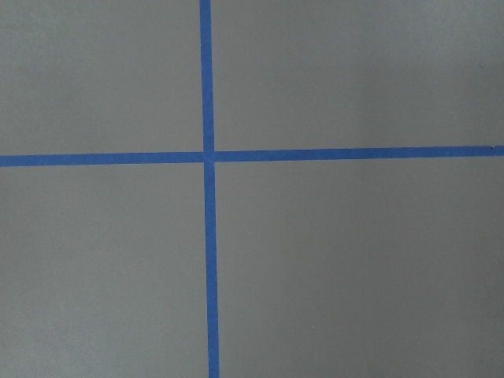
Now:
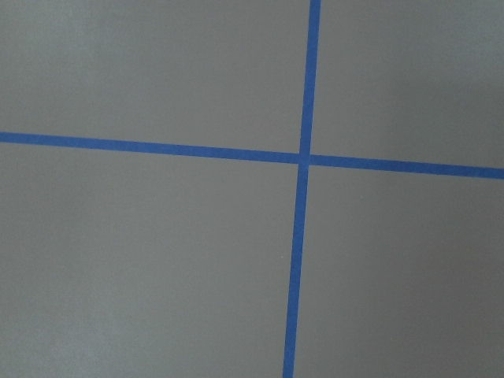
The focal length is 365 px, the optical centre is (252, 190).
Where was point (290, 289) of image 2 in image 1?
[209, 289]
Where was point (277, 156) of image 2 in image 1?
[181, 156]
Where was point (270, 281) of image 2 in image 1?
[187, 284]
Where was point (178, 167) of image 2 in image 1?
[80, 177]
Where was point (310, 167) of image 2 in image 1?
[216, 164]
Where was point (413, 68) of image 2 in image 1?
[309, 55]
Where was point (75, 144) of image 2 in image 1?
out of view
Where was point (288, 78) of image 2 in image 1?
[184, 76]
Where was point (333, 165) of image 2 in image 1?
[239, 160]
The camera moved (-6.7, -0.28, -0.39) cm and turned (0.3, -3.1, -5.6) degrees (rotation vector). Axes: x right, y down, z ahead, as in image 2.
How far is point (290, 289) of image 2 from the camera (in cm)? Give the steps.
Same point in image 1: (209, 289)
Lens distortion: small
Corrected for the turn = (209, 289) rotated by (-0.3, 3.1, 5.6) degrees = (219, 287)
Disparity in x = 219 - 290 = -71 px
Pixels from centre = 219 - 252 = -33 px
Depth = (focal length * move right - pixels from centre * move ahead) / disparity = (365 * (-6.7) - (-33) * (-0.39)) / (-71) = (-2445.5 - 12.87) / (-71) = -2458.37 / (-71) = 34.6 cm
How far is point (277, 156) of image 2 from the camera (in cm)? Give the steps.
Same point in image 1: (181, 156)
Lens distortion: small
Corrected for the turn = (181, 156) rotated by (-0.3, 3.1, 5.6) degrees = (205, 152)
Disparity in x = 205 - 277 = -72 px
Pixels from centre = 205 - 252 = -47 px
Depth = (focal length * move right - pixels from centre * move ahead) / disparity = (365 * (-6.7) - (-47) * (-0.39)) / (-72) = (-2445.5 - 18.33) / (-72) = -2463.83 / (-72) = 34.2 cm
